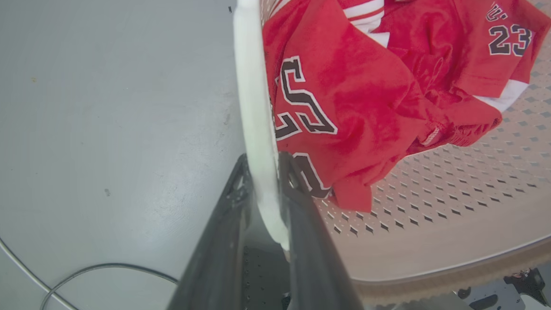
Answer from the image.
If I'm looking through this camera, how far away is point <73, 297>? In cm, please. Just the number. 42.2
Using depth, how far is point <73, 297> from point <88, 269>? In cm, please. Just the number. 7.1
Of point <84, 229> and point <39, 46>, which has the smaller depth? point <39, 46>
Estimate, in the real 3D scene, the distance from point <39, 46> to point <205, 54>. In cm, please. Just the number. 26.7
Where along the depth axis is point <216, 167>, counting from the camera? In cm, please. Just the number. 38.4
